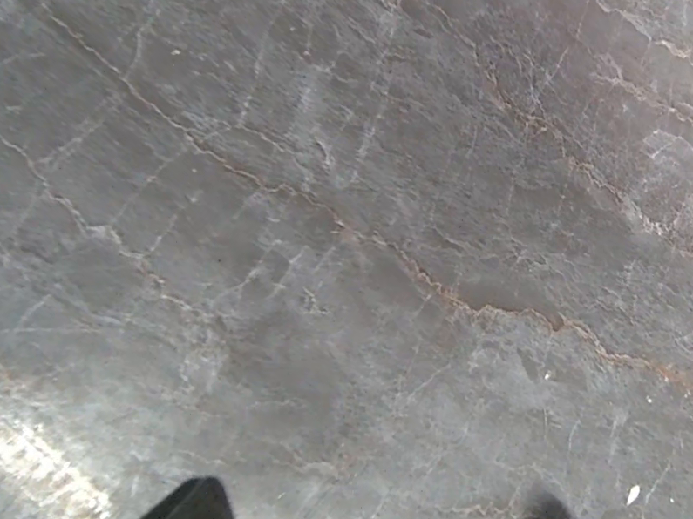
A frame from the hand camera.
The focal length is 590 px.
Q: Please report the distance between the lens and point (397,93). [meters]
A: It's roughly 0.185 meters from the lens.
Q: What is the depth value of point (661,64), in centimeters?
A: It's 19.3 centimeters away.
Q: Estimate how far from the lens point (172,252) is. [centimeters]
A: Its depth is about 18.1 centimeters.
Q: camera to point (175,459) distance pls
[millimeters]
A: About 185 millimeters.
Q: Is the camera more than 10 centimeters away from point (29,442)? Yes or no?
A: Yes
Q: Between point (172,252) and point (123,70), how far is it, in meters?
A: My estimate is 0.048 meters.
